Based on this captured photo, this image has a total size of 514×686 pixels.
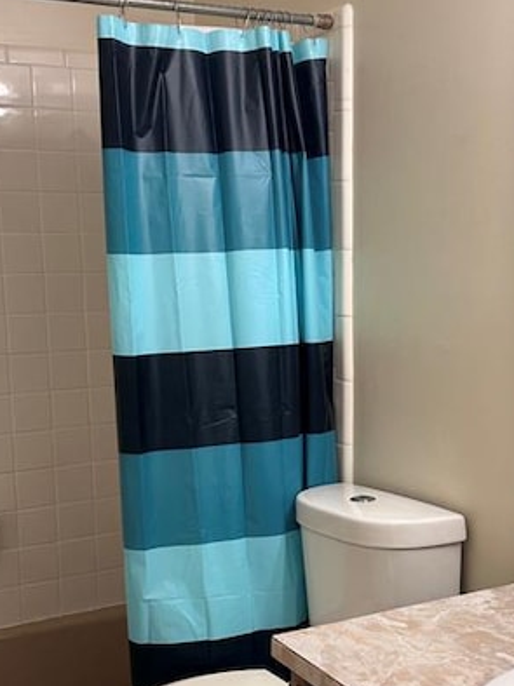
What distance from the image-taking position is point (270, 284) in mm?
2384

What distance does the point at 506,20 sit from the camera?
199 centimetres

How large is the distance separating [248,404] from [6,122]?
120 cm

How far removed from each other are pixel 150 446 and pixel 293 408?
1.17ft

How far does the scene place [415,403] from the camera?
2299 mm

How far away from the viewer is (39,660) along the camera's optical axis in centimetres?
305

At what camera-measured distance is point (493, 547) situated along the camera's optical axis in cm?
207

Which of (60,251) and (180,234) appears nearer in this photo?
(180,234)

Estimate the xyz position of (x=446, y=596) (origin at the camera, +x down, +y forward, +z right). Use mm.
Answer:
(529, 2119, 396)

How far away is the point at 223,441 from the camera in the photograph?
7.70 ft

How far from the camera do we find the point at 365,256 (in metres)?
2.44

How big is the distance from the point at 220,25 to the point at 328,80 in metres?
0.65

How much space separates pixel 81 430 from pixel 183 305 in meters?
1.00

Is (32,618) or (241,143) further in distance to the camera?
(32,618)

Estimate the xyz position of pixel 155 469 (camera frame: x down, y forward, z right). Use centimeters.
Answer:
(28, 230, -22)

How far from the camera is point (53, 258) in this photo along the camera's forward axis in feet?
10.1

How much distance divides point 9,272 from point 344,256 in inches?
41.9

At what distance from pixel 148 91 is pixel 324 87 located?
17.3 inches

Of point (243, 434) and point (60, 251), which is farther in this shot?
point (60, 251)

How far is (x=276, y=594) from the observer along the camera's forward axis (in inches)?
95.0

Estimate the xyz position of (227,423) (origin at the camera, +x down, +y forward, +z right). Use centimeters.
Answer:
(18, 235, -7)
